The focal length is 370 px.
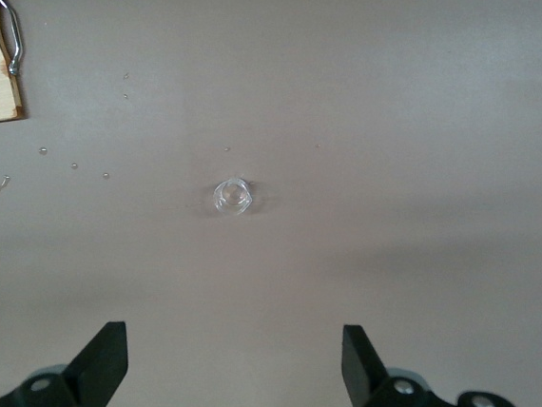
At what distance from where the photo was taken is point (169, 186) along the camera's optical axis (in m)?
0.558

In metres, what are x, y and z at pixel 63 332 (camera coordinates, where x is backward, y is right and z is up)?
(-0.598, -0.344, -0.213)

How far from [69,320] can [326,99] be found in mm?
540

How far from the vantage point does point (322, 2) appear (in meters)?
0.515

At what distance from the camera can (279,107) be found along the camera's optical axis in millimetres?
539

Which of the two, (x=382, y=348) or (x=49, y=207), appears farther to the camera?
(x=382, y=348)

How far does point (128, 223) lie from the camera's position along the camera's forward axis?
0.568 meters

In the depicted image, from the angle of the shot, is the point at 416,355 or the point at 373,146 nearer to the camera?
the point at 373,146

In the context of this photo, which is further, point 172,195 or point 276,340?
point 276,340

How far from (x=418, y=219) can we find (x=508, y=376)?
308 mm

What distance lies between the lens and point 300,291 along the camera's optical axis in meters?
0.587

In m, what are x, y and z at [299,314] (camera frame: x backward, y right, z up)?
(-0.593, 0.045, -0.177)

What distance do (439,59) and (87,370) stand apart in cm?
57.4

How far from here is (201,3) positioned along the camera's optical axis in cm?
51.4

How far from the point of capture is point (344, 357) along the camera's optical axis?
0.146m

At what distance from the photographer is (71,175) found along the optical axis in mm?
555

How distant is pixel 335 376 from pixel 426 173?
0.358 metres
